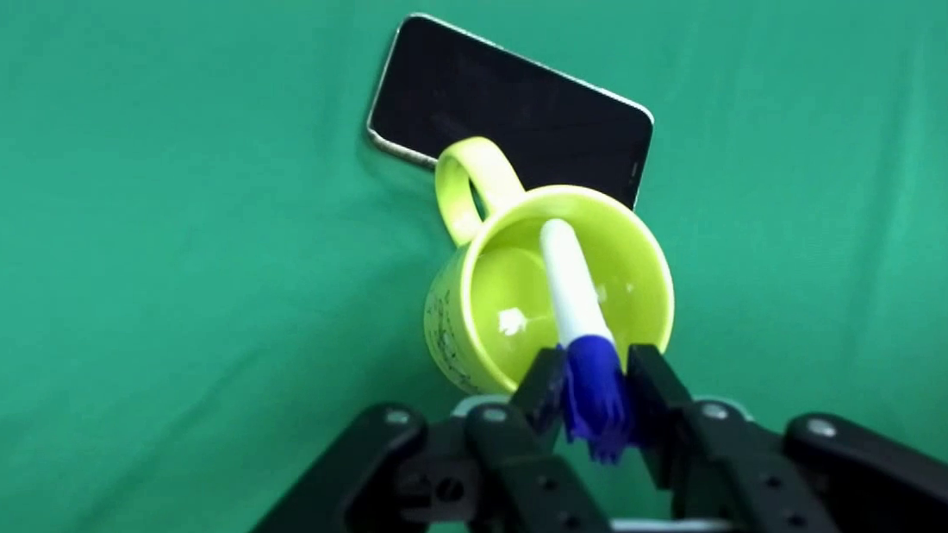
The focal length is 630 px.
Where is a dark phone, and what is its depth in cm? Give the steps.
Location: (464, 89)
Opposite edges: (382, 75), (642, 166)
Span in pixels = √((642 − 382)² + (166 − 75)²) = 275 px
True span ≈ 14.6 cm
Distance = focal length × true span / span in pixels = 630 × 14.6 / 275 = 33.4 cm
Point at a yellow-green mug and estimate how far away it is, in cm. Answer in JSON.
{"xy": [490, 326], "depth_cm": 25.8}
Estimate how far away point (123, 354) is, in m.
0.280
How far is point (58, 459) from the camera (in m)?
0.270
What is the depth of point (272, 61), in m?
0.309
